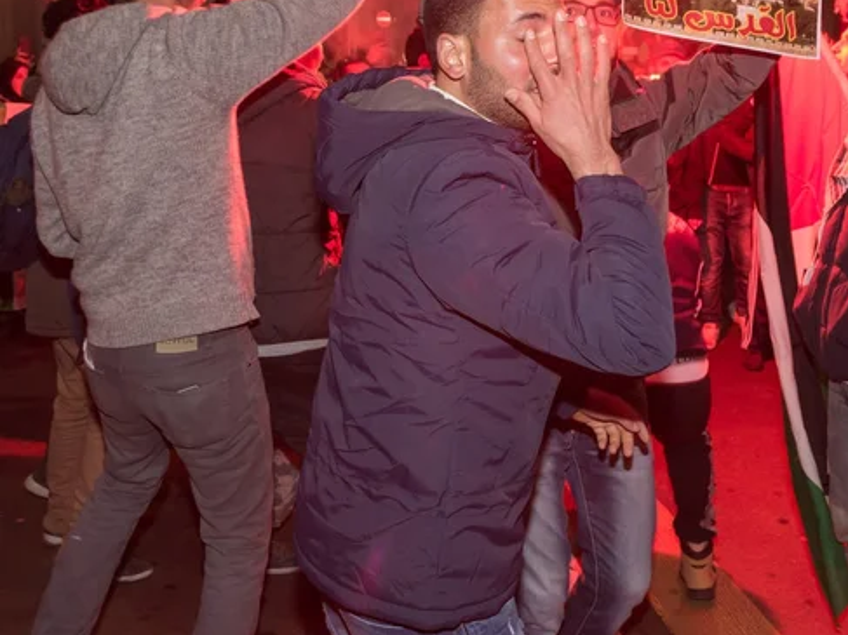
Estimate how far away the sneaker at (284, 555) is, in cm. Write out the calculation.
Edges: (281, 540), (281, 575)
Physical size across the line of sight ≈ 15.3 cm
Apparent size = 575 − 540 = 35 px
Focal length ≈ 1060 px
Depth = focal length × physical size / apparent size = 1060 × 15.3 / 35 = 463.4 cm
